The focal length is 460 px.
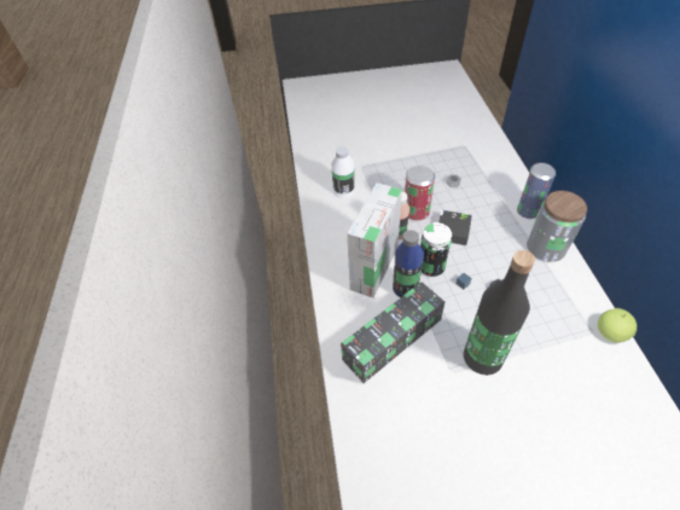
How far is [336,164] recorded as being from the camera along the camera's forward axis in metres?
1.098

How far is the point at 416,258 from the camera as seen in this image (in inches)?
34.40

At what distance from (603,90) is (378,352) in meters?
0.961

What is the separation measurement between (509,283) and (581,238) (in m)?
0.895

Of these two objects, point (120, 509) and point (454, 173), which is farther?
point (454, 173)

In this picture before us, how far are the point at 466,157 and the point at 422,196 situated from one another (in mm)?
291

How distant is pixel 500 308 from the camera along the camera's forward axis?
2.314 ft

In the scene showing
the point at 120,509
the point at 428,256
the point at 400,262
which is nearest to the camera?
the point at 120,509

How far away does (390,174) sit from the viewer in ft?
3.986

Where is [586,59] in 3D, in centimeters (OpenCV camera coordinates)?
(68.4, -54.1, 125.9)

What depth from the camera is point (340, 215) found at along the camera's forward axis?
3.710ft

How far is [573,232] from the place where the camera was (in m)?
0.932

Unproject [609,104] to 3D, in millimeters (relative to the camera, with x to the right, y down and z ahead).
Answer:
(710, -396, 1195)

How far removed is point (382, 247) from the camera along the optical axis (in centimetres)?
90.2

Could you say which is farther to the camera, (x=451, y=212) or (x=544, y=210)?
(x=451, y=212)

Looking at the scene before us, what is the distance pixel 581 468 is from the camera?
2.463 feet

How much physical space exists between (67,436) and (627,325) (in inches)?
34.74
